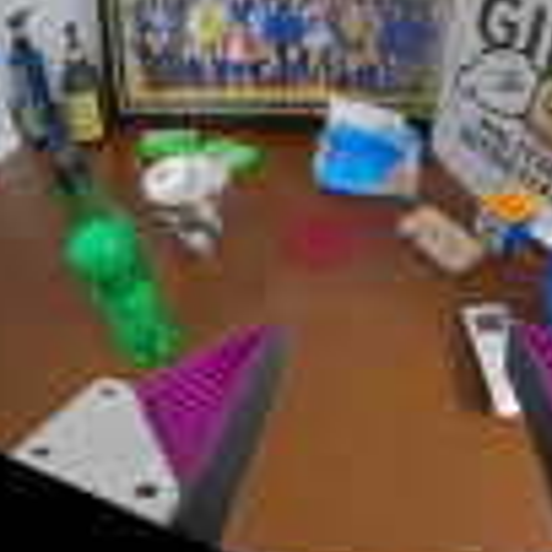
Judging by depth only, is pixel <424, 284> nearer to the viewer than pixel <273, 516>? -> no
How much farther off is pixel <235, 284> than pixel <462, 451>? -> 6.4 in
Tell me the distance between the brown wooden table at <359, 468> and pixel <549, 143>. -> 16.3 in
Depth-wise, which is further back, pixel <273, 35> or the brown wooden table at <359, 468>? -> pixel <273, 35>
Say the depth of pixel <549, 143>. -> 18.4 in
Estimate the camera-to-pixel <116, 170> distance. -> 28.2 in
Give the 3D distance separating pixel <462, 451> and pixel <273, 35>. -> 24.8 in
